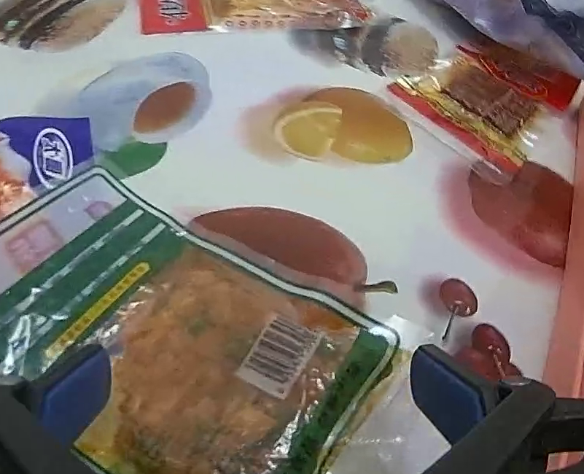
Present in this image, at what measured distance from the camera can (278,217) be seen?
0.759ft

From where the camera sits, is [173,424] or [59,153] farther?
[59,153]

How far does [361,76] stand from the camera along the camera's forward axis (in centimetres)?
31.9

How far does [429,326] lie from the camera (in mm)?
207

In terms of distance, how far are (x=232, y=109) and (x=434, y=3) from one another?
0.783ft

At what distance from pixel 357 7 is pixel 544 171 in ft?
0.571

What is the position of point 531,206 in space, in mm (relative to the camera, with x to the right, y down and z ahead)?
(128, -16, 270)

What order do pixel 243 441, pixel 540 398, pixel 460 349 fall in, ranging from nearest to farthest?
pixel 540 398 < pixel 243 441 < pixel 460 349

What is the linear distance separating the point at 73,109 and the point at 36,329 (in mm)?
135

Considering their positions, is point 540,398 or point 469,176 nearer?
point 540,398

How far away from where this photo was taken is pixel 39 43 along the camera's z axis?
0.294 meters

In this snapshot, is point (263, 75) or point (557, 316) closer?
point (557, 316)

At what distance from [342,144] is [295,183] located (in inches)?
1.67

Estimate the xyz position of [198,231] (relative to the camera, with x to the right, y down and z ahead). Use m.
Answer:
(-0.037, -0.002, 0.211)

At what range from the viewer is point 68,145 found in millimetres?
213

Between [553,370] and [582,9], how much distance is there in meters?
0.261

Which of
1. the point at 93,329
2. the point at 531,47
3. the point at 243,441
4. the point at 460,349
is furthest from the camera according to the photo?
the point at 531,47

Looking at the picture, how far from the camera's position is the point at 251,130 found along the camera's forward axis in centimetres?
26.9

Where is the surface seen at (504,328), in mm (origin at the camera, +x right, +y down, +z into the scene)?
(89, 38, 213)

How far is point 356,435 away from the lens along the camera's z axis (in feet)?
0.556

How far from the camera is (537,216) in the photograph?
0.265 meters

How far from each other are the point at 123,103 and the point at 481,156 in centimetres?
19.8

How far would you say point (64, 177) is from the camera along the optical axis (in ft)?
0.666
